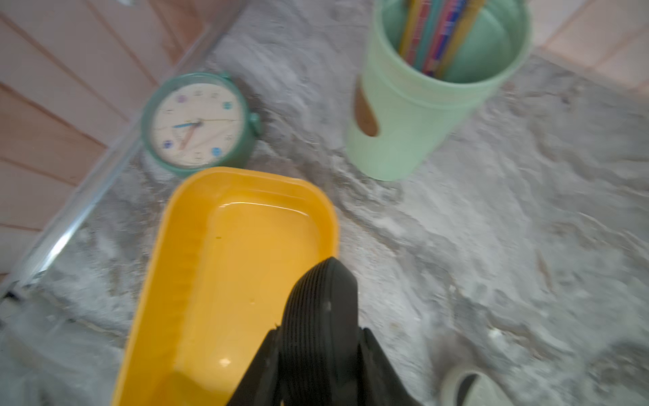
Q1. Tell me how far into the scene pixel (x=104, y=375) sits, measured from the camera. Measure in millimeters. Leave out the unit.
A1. 241

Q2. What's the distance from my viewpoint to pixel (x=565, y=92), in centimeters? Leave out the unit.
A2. 31.6

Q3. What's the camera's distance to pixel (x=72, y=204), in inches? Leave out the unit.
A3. 11.9

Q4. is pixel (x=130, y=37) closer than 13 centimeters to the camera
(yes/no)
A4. no

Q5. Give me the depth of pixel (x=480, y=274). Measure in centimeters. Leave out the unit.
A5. 26.5

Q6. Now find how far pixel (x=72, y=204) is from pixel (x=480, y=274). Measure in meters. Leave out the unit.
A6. 0.523

